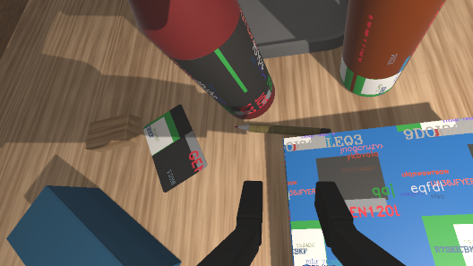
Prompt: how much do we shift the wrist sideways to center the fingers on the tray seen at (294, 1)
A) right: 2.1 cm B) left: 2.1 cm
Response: A)

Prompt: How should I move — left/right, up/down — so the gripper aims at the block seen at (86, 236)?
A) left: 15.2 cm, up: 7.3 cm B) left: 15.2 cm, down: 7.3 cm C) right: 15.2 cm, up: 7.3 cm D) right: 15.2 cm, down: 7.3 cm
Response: B)

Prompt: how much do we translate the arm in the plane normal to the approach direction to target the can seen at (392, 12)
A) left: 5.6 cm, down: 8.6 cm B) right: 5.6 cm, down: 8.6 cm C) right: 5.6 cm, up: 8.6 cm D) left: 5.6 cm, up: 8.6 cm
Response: C)

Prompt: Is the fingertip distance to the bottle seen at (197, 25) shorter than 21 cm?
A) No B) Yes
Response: B)

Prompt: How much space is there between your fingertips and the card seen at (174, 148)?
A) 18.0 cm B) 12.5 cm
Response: A)

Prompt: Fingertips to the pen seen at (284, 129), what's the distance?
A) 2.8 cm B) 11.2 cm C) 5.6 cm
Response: B)

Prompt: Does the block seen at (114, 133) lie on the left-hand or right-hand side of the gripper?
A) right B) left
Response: B)

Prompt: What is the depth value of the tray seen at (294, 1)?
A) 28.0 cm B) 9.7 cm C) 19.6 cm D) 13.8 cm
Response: A)

